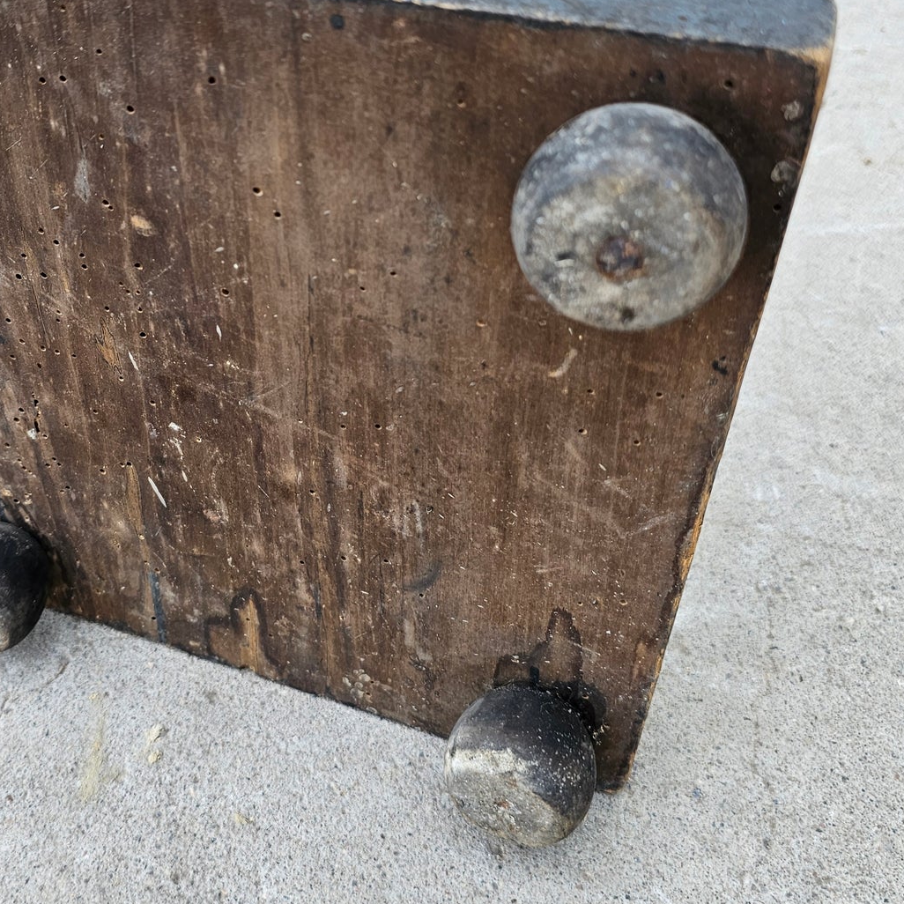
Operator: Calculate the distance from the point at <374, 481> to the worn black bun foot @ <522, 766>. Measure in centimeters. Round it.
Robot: 10 cm
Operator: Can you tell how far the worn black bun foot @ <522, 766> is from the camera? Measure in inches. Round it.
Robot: 22 in
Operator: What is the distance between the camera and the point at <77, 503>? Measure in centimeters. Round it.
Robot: 64 cm
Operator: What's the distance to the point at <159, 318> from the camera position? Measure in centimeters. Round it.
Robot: 56 cm
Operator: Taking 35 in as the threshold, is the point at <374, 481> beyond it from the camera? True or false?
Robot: false
